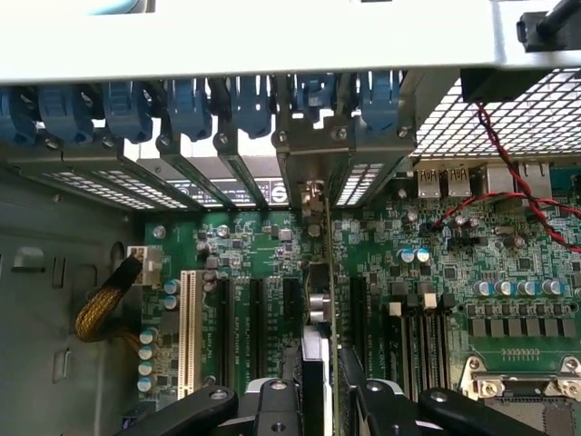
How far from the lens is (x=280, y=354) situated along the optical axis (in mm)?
216

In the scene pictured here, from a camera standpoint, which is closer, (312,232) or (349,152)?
(349,152)

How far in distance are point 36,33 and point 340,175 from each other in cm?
10.9

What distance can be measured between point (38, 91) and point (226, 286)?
5.59 inches

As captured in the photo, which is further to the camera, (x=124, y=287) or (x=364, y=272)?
(x=364, y=272)

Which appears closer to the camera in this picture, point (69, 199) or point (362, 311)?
point (69, 199)

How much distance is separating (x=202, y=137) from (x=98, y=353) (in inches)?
5.61

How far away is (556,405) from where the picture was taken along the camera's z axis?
204 mm

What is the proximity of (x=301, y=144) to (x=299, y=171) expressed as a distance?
0.081 feet

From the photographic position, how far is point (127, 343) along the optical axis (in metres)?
0.22

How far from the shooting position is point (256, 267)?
225 mm

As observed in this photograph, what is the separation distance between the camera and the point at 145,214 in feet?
0.76

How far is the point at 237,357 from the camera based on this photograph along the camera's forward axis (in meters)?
0.22

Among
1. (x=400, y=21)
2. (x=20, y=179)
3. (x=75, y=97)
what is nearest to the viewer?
(x=400, y=21)

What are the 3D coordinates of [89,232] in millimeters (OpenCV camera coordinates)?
(-105, 5, 185)

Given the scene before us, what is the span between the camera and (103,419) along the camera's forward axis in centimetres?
19.3

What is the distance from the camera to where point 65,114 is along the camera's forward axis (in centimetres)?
11.1

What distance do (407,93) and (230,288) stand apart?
0.499ft

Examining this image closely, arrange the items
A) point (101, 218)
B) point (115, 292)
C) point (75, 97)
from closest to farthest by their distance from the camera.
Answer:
point (75, 97) → point (115, 292) → point (101, 218)

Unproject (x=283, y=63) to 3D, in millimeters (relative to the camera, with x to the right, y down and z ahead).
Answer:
(-1, -36, 81)

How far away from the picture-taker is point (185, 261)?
227mm

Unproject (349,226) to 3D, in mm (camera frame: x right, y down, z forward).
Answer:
(37, 3, 226)

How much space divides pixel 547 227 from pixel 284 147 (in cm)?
9.4
